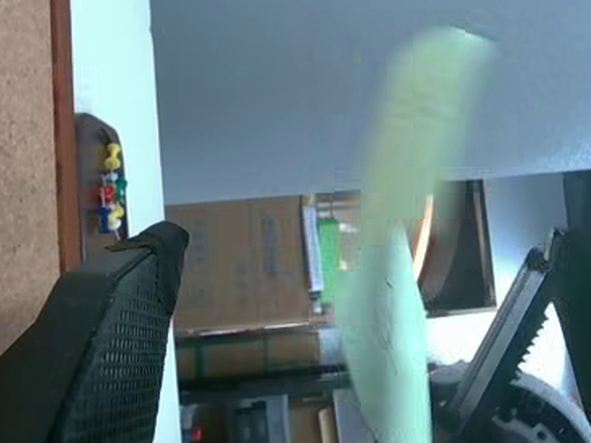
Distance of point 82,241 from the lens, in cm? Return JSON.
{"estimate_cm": 27.8}
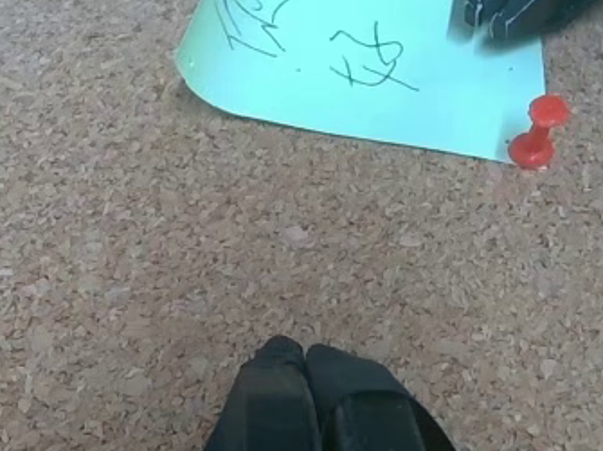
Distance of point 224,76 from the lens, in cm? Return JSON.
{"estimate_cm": 14.6}
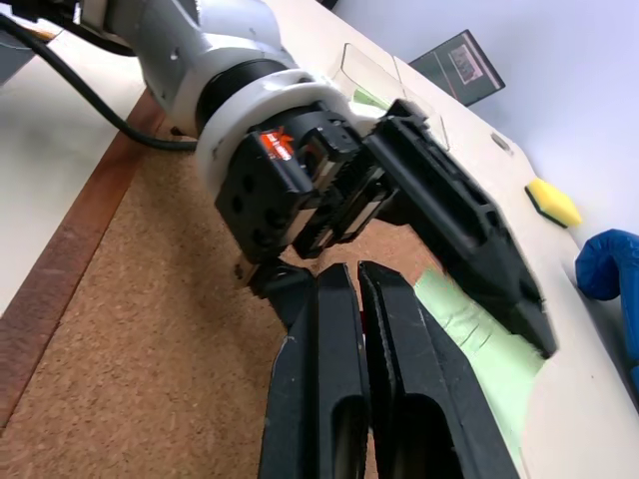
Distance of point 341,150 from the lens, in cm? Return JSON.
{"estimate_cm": 11.7}
